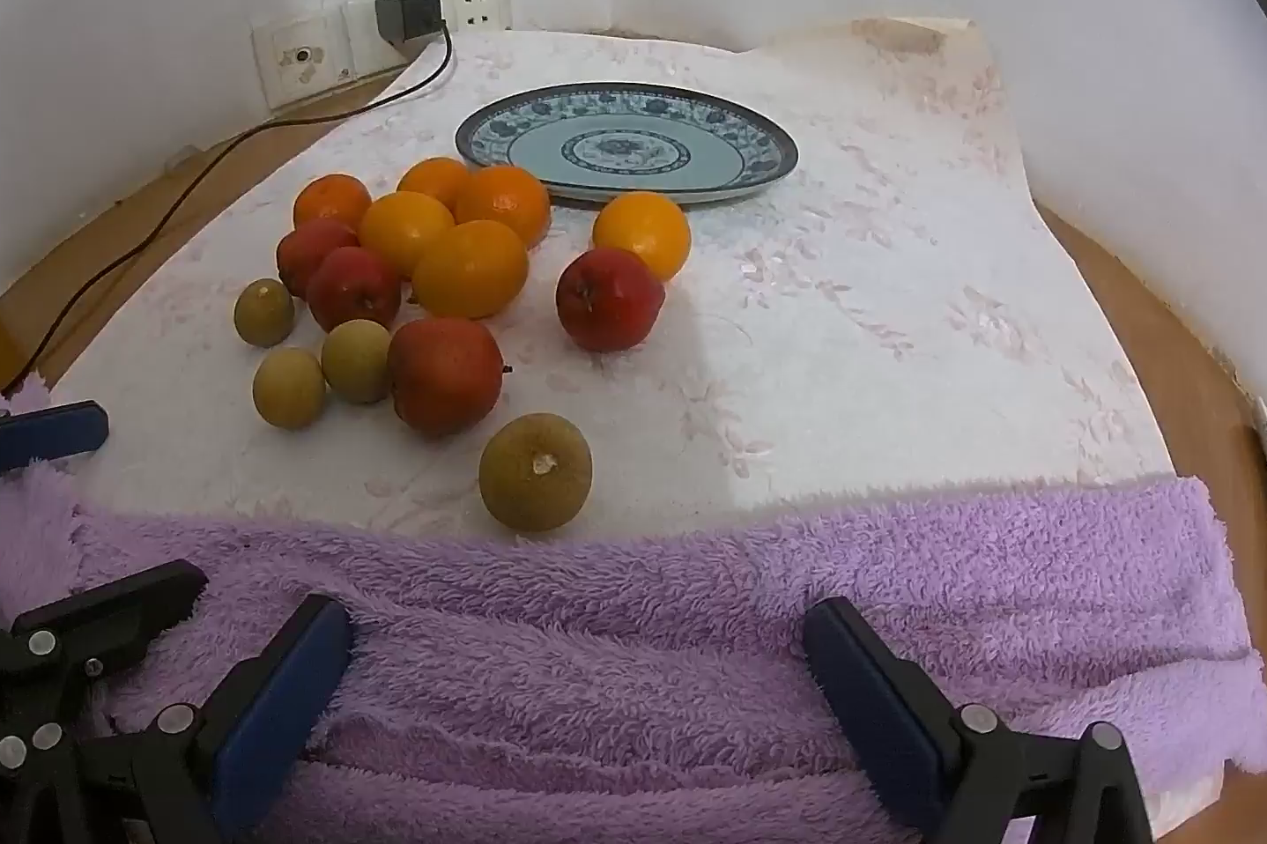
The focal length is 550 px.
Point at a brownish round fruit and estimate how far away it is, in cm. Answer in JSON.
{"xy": [537, 463], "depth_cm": 11.5}
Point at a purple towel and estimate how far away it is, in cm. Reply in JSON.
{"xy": [561, 737], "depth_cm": 8.5}
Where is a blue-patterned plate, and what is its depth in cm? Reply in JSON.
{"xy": [590, 141], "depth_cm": 26.6}
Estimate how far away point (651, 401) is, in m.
0.155
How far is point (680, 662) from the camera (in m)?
0.098
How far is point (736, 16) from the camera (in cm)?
40.9
